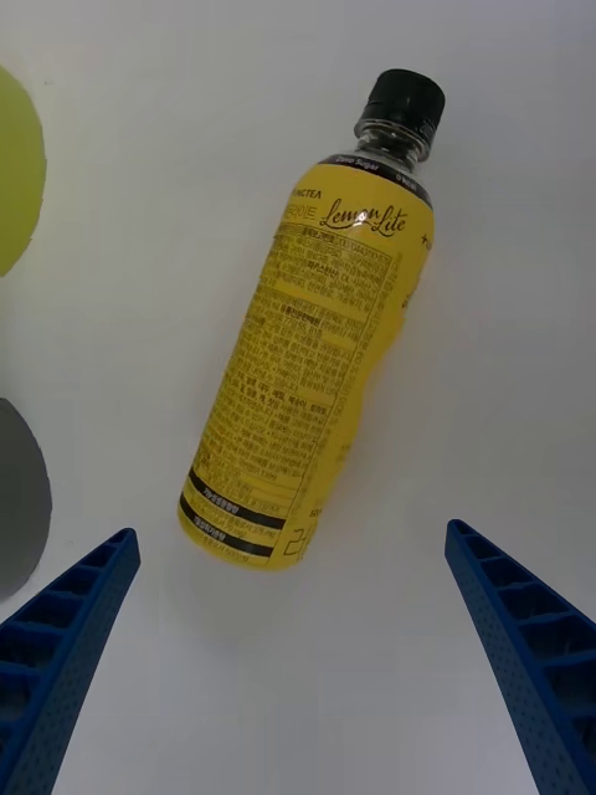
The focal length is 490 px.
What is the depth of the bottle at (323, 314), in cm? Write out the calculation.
Physical size ~ 20.3 cm
Edge pixels: (230, 560), (416, 74)
Apparent size = sqrt((416 - 230)**2 + (560 - 74)**2) = 520 px
Distance from the camera = focal length * physical size / apparent size = 490 * 20.3 / 520 = 19.1 cm
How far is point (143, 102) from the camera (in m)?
0.271
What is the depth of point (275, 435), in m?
0.189
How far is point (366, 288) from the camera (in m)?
0.181
